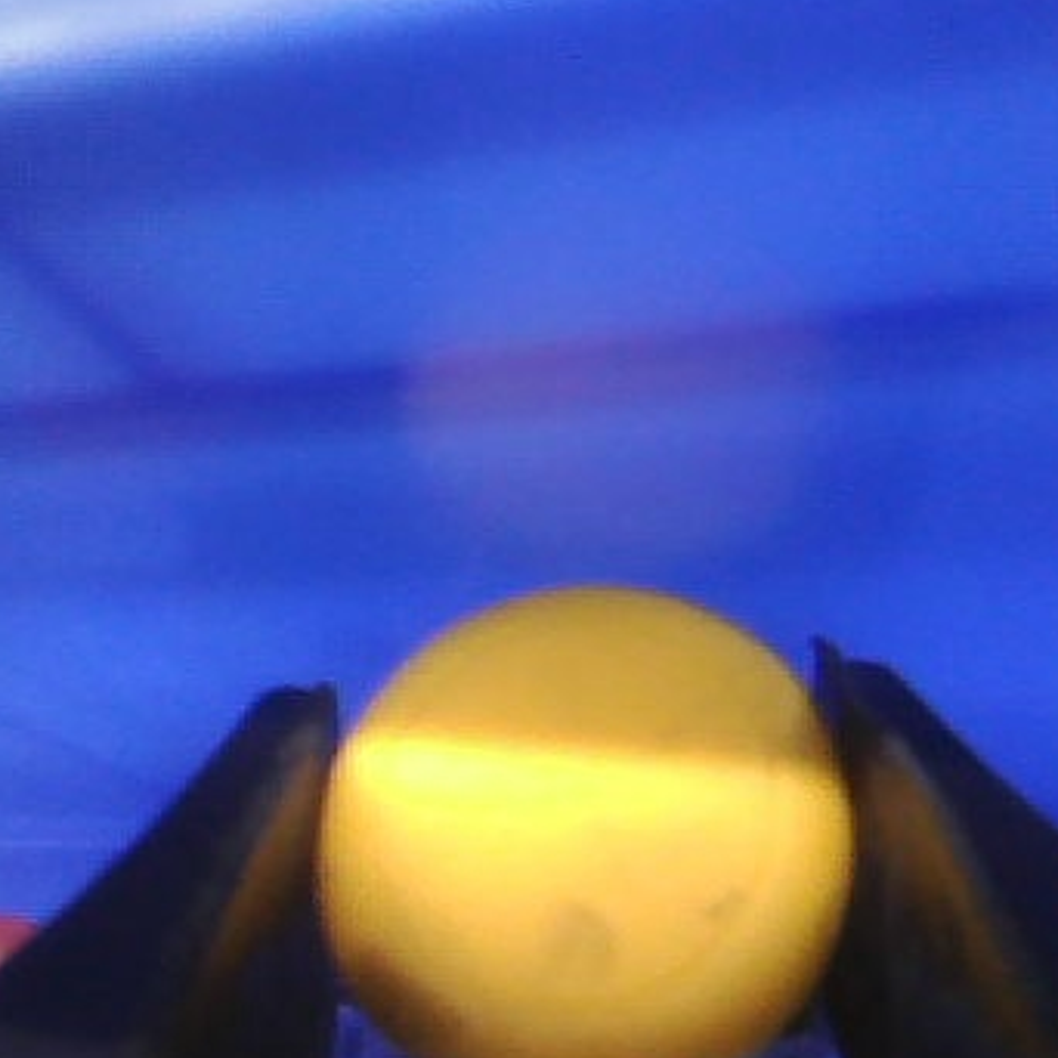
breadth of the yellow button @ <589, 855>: 1.5 inches
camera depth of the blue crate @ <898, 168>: 3.4 inches
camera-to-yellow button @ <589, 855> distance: 4.0 inches
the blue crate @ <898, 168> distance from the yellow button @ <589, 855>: 2.0 inches
